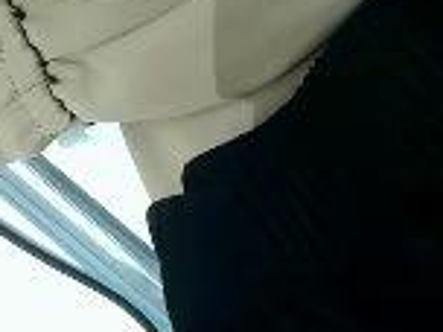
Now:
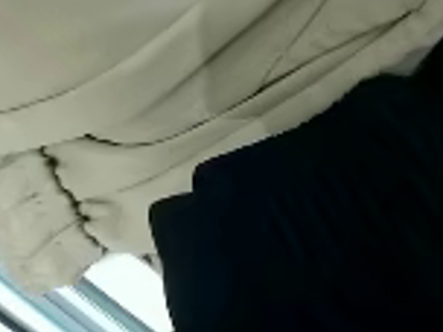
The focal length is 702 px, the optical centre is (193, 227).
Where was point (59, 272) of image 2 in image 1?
[21, 140]
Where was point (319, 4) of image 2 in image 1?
out of view
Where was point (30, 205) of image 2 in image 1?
out of view
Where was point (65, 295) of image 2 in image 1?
[25, 173]
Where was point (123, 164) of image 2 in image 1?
[98, 15]
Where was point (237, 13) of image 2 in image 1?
out of view
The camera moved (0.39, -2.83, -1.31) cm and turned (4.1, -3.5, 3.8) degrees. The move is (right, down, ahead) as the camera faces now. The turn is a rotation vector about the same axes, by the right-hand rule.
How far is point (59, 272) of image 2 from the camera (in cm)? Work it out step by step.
Same point in image 1: (21, 140)
Lens distortion: small
With the camera's turn undone = (21, 140) rotated by (-4.1, 3.5, -3.8) degrees = (63, 201)
Parallax in y = 201 - 272 = -71 px
Pixels from centre = 201 - 227 = -26 px
Depth = (focal length × move down - pixels from centre × move ahead) / parallax = (702 × (-2.83) - (-26) × (-1.31)) / (-71) = (-1986.66 - 34.06) / (-71) = -2020.72 / (-71) = 28.5 cm
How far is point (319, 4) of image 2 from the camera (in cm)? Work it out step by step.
Same point in image 1: out of view, so can't triangulate
Depth by eye ≈ 19.2 cm
